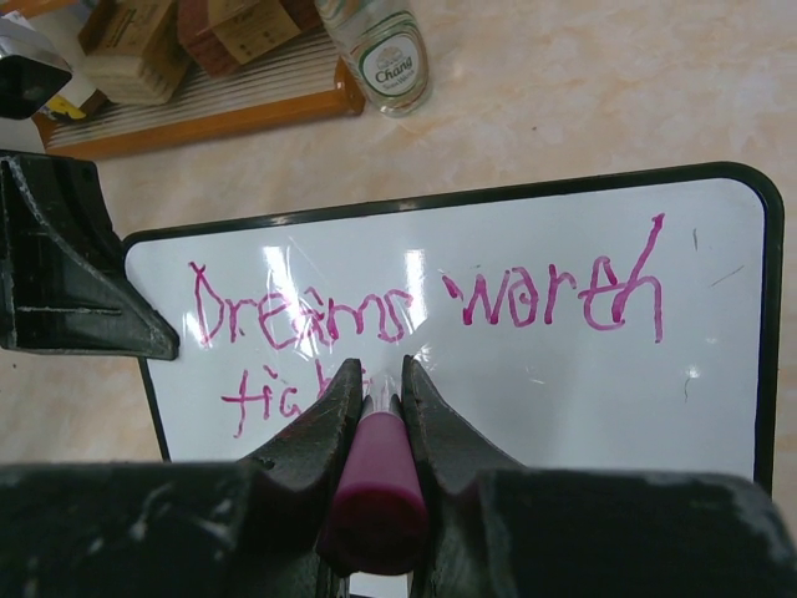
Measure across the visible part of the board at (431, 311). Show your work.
Real span ≈ 28.3 cm
Edge pixels: (147, 299), (778, 327)
Span in the image = √((778 - 147)² + (327 - 299)²) = 632 px
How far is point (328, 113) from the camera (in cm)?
45.5
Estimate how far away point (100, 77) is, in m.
0.55
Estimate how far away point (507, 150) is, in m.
0.38
